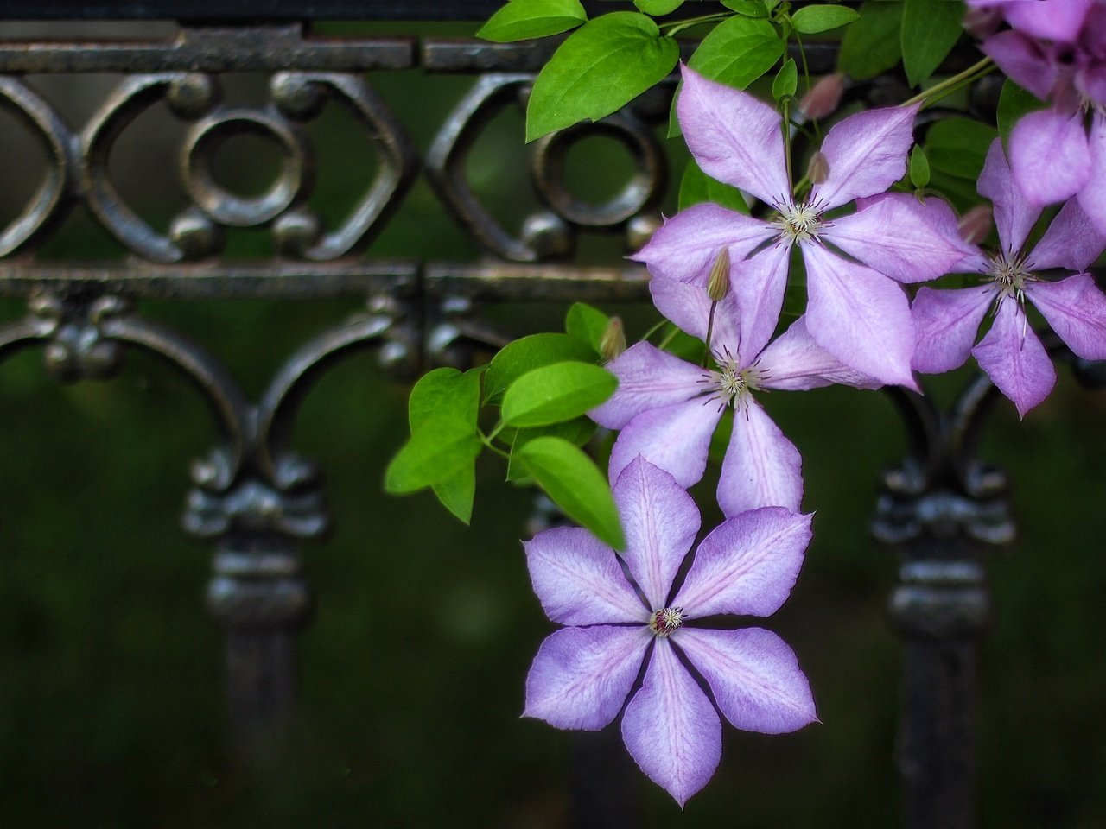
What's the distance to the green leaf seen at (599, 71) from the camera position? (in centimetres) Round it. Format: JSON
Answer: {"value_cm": 68}
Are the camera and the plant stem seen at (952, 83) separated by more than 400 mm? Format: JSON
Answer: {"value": true}
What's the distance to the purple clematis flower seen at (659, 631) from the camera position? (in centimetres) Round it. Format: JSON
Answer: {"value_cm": 70}
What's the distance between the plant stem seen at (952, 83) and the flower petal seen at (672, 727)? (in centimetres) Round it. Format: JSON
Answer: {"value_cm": 27}
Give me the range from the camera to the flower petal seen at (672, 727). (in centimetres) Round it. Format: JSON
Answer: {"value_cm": 68}
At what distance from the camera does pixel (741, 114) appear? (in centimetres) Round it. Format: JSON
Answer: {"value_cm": 66}
